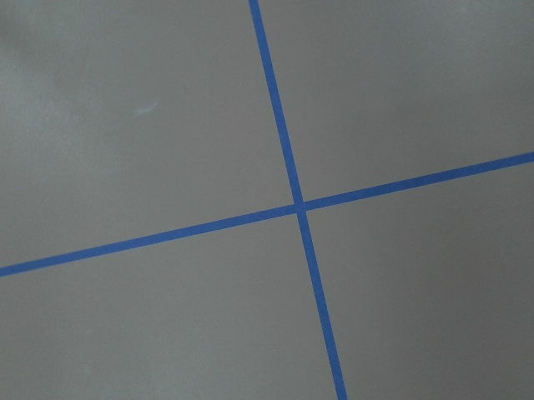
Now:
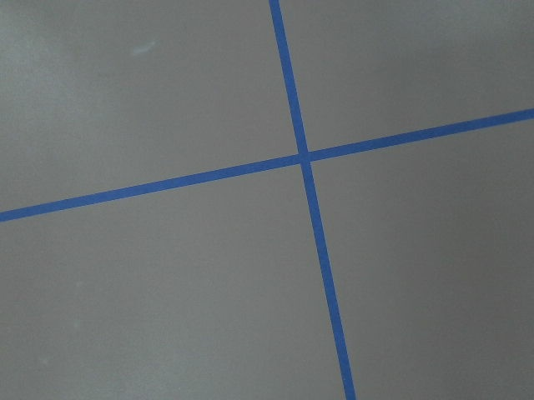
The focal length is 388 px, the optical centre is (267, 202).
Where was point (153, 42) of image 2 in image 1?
[156, 103]
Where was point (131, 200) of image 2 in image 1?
[136, 251]
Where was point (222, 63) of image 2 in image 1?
[220, 121]
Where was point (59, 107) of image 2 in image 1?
[68, 165]
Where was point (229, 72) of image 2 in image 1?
[226, 128]
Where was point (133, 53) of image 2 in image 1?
[136, 113]
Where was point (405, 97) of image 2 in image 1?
[394, 147]
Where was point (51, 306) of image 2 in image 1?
[62, 354]
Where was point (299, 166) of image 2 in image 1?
[295, 215]
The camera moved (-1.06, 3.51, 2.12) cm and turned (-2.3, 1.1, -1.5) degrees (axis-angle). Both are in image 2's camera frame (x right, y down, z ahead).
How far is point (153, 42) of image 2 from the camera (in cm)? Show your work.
Match in image 1: (156, 103)
Lens distortion: small
Corrected for the turn = (156, 103) rotated by (2.3, -1.1, 1.5) degrees = (149, 83)
Shift in y = 83 − 42 = 41 px
Pixels from centre = 83 − 202 = -119 px
Depth = (focal length × move down − pixels from centre × move ahead) / shift = (388 × 3.51 − (-119) × 2.12) / 41 = (1361.88 − (-252.28)) / 41 = 1614.16 / 41 = 39.4 cm
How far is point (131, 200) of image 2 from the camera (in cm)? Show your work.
Match in image 1: (136, 251)
Lens distortion: small
Corrected for the turn = (136, 251) rotated by (2.3, -1.1, 1.5) degrees = (127, 232)
Shift in y = 232 − 200 = 32 px
Pixels from centre = 232 − 202 = 30 px
Depth = (focal length × move down − pixels from centre × move ahead) / shift = (388 × 3.51 − 30 × 2.12) / 32 = (1361.88 − 63.6) / 32 = 1298.28 / 32 = 40.6 cm
